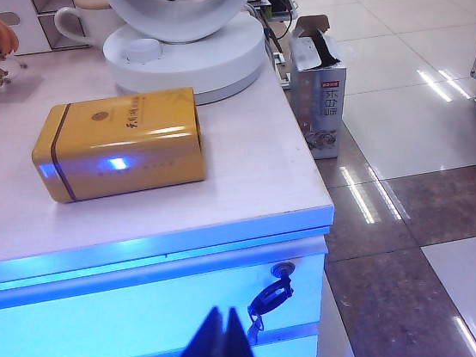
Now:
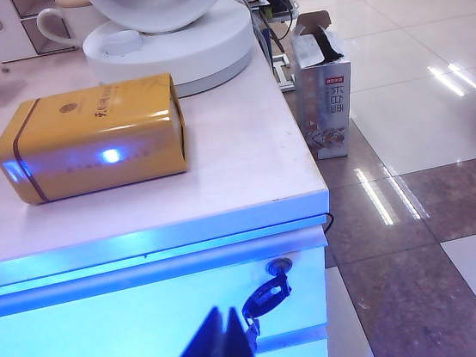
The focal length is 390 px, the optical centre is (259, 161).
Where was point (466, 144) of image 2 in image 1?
[450, 153]
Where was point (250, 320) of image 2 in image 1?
[255, 317]
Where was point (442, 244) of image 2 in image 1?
[422, 248]
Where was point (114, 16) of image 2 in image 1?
[135, 24]
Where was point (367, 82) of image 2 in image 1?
[359, 85]
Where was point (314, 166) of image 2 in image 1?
[321, 181]
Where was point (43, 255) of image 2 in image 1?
[74, 252]
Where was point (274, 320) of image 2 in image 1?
[274, 317]
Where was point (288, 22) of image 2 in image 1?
[287, 22]
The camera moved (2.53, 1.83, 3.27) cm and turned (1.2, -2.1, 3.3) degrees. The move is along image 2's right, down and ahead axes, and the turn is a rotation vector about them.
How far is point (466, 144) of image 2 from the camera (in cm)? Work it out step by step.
Match in image 1: (450, 153)
Lens distortion: small
With the camera's turn undone = (450, 153) rotated by (-1.2, 2.1, -3.3) degrees = (467, 149)
Disparity in y = 149 - 144 = 5 px, too small to triangulate
Estimated depth ~ 147.6 cm
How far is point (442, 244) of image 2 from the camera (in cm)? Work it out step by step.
Match in image 1: (422, 248)
Lens distortion: small
With the camera's turn undone = (422, 248) rotated by (-1.2, 2.1, -3.3) degrees = (445, 248)
Disparity in y = 248 - 244 = 4 px, too small to triangulate
Estimated depth ~ 114.6 cm
